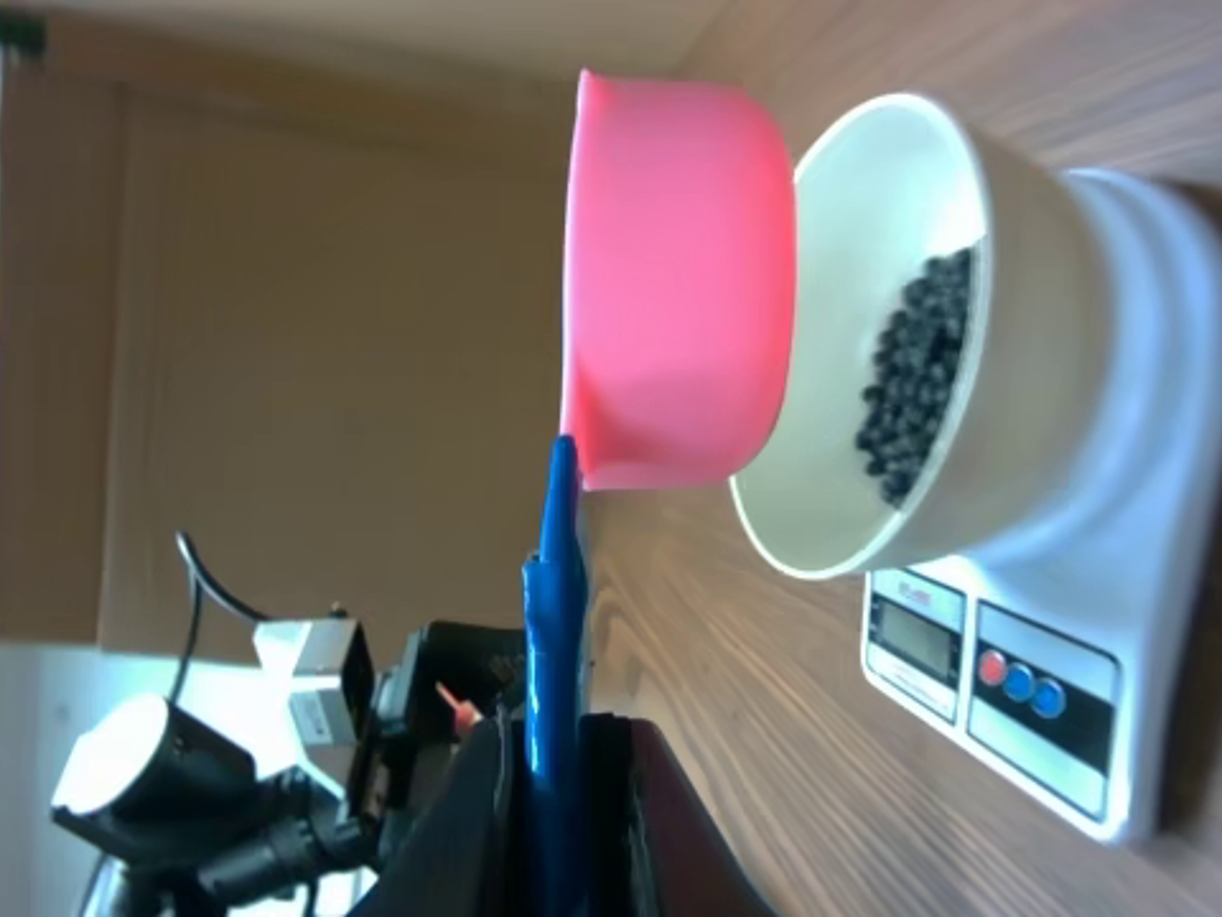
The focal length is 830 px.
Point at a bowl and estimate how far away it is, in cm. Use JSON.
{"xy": [917, 189], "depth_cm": 31.4}
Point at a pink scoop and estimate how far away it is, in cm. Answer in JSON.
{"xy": [678, 233], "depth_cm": 12.7}
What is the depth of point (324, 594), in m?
1.068
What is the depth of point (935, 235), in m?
0.326
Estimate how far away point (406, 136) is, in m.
0.981
